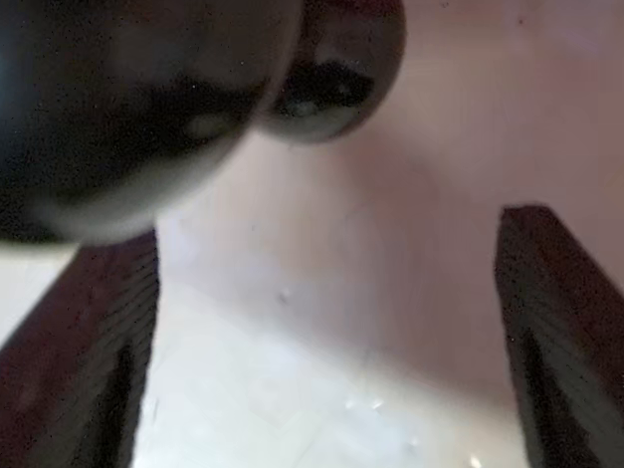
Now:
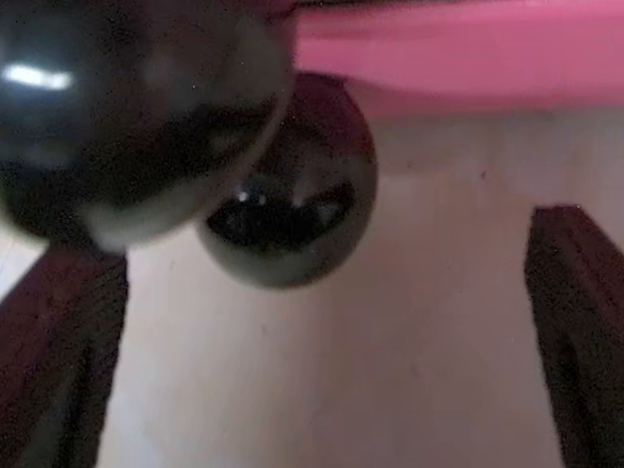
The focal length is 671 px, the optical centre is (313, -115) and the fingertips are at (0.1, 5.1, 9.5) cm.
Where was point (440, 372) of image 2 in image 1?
[464, 204]
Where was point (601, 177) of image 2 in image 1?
out of view
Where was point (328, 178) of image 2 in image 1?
[352, 45]
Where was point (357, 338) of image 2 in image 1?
[389, 167]
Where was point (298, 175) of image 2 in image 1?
[321, 39]
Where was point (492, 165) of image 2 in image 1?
[531, 12]
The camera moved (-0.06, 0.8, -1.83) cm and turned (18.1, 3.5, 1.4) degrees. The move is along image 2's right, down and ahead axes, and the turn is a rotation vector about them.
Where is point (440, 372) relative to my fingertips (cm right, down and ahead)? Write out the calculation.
Same point in image 1: (464, 204)
Lens distortion: small
With the camera's turn undone = (464, 204) rotated by (-18.1, -3.5, -1.4) degrees = (465, 510)
Disparity in y = 510 - 372 = 138 px
Pixels from centre = 510 - (-115) = 625 px
Depth = (focal length × move down - pixels from centre × move ahead) / disparity = (671 × 0.8 - 625 × (-1.83)) / 138 = (536.8 - (-1143.75)) / 138 = 1680.55 / 138 = 12.2 cm
Right of the camera ≈ 2.3 cm
Down from the camera ≈ 8.3 cm
From the fingertips = (right, down, depth) - fingertips = (2.3, 8.3, 12.2) - (0.1, 5.1, 9.5) = (2.2, 3.2, 2.7) cm
Would closing now pinch that exact spot? no
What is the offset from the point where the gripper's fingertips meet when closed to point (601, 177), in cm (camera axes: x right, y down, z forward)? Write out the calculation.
Same point in image 1: out of view, so can't triangulate
Depth by eye ≈ 13.0 cm
Right of the camera ≈ 5.6 cm
Down from the camera ≈ 5.3 cm
From the fingertips = (right, down, depth) - fingertips = (5.6, 5.3, 13.0) - (0.1, 5.1, 9.5) = (5.5, 0.2, 3.5) cm
Would closing now pinch that exact spot? no
